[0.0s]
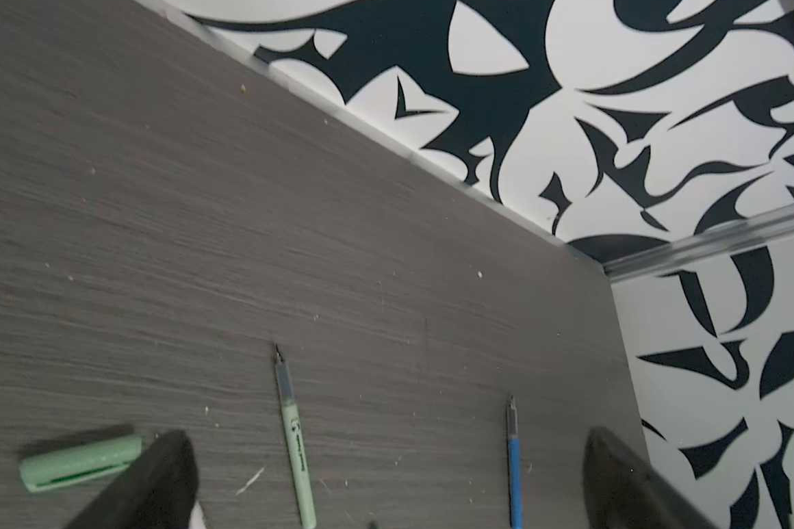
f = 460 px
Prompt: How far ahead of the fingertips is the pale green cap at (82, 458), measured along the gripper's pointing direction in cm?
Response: 11.0 cm

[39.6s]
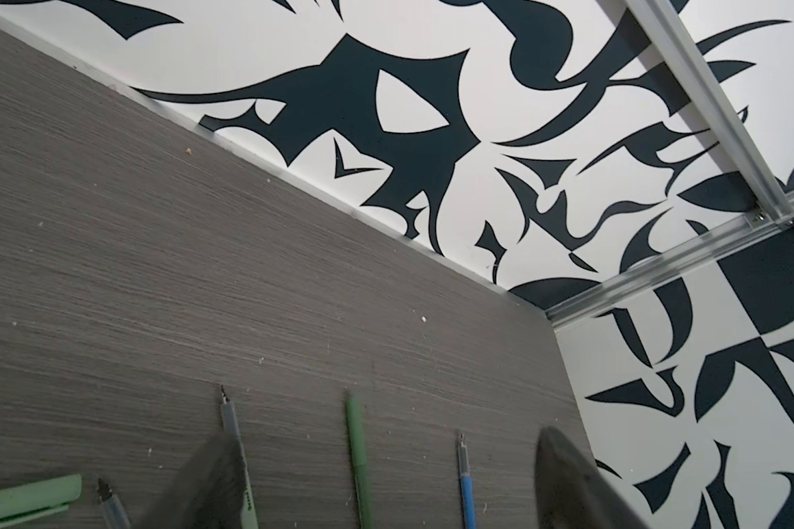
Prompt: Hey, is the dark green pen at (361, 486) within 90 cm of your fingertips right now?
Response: Yes

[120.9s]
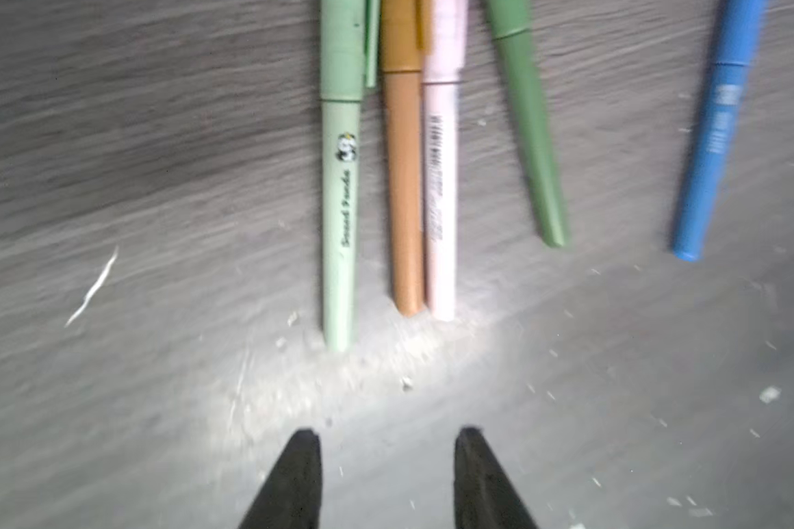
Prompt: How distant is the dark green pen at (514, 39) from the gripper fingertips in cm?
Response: 12.8 cm

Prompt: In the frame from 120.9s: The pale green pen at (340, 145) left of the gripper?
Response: Yes

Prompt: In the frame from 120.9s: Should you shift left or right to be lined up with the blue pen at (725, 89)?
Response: Right

